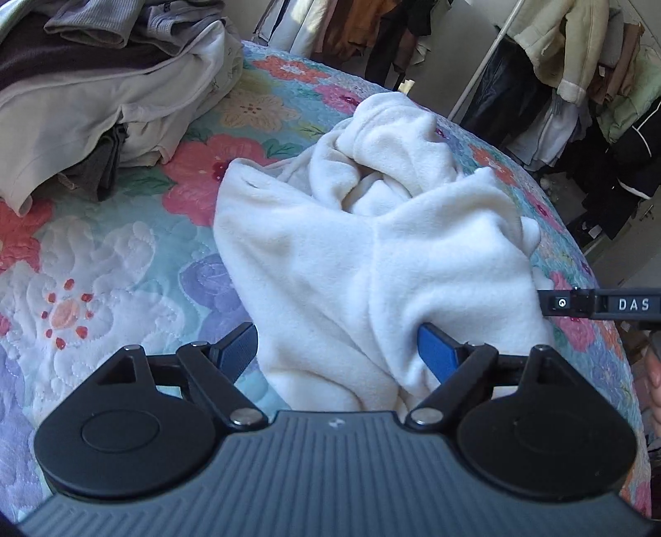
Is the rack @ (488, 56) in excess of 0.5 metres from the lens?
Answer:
yep
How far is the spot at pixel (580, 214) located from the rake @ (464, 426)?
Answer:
can't see any rake
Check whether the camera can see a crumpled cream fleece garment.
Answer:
yep
